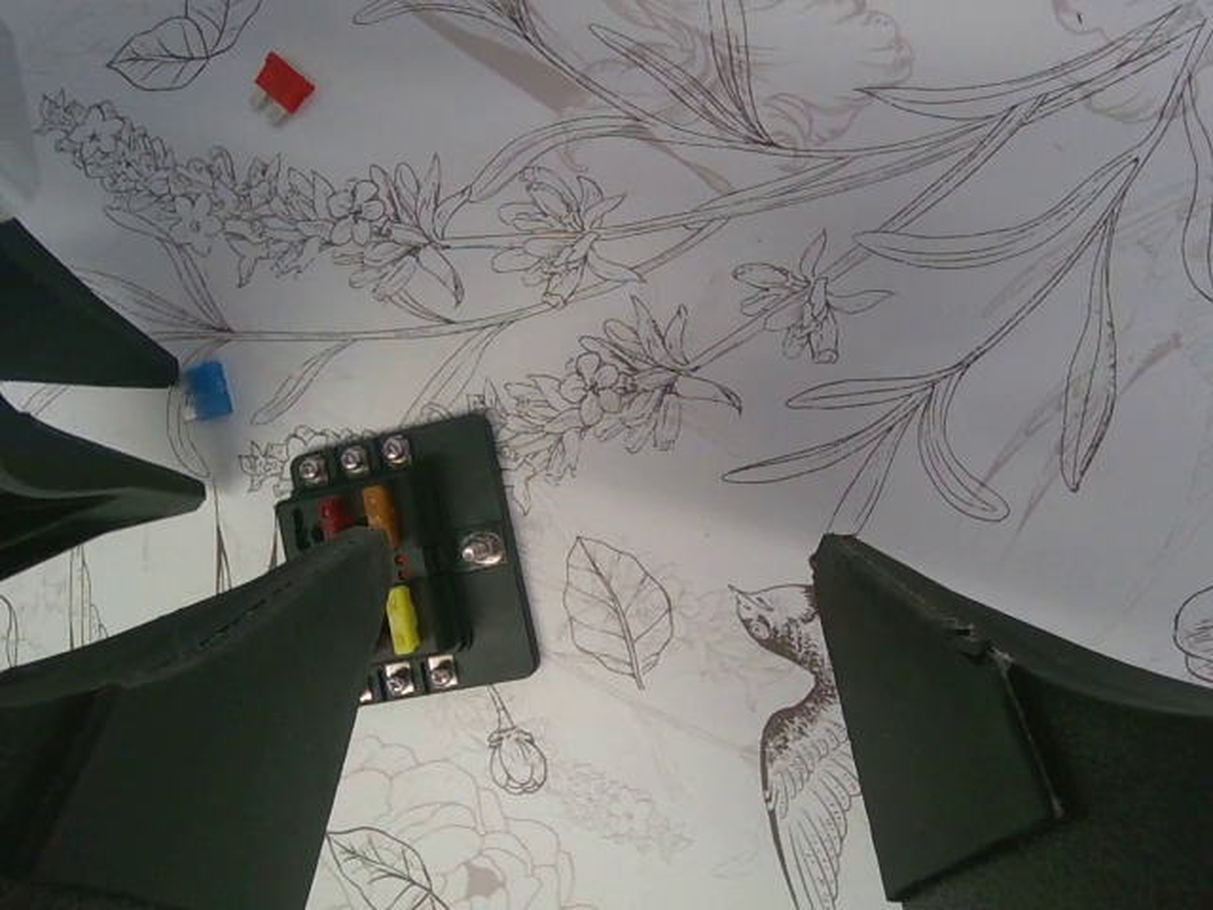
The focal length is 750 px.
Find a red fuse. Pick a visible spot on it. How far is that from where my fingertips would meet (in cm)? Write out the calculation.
Where the fingertips would meet: at (584, 549), depth ≈ 14.9 cm
Red fuse: at (285, 86), depth ≈ 25.2 cm
Forward = object depth − fingertip depth = 25.2 − 14.9 = 10.3 cm
Right of the fingertips ≈ -10.6 cm
Down from the fingertips ≈ -14.5 cm
Straight-line distance = √(forward² + right² + down²) = √(10.3² + (-10.6)² + (-14.5)²) = 20.7 cm
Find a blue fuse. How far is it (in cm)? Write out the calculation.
Location: (203, 380)
Edge pixels: (199, 367), (212, 418)
Apparent size = √((212 − 199)² + (418 − 367)²) = 53 px
Actual size ≈ 1.9 cm
Distance from the camera = focal length × actual size ÷ apparent size = 750 × 1.9 ÷ 53 = 26.9 cm
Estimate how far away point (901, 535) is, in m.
0.220
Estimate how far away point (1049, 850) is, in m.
0.072
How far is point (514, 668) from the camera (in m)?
0.236
